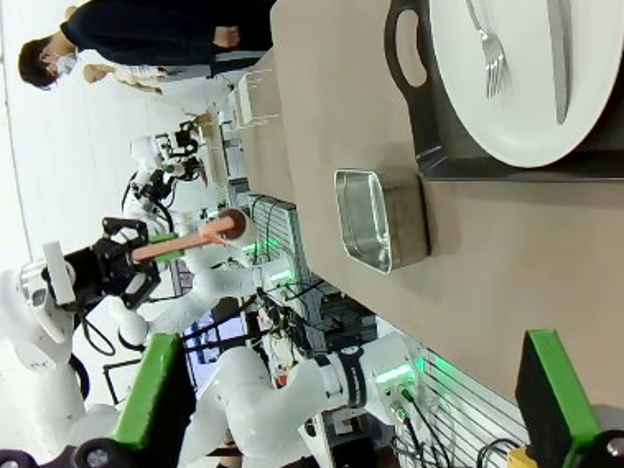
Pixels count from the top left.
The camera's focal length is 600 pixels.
distance camera to the surface at (583, 449): 0.095 meters
more remote of the surface at (529, 310) and the surface at (10, 411): the surface at (10, 411)
the surface at (287, 18) depth: 1.147 meters
line length the surface at (287, 18) to the surface at (363, 336): 1.517 meters
the surface at (534, 282) camera distance: 0.514 meters
the surface at (298, 168) distance from lens: 1.271 meters
the surface at (363, 336) depth: 2.380 meters
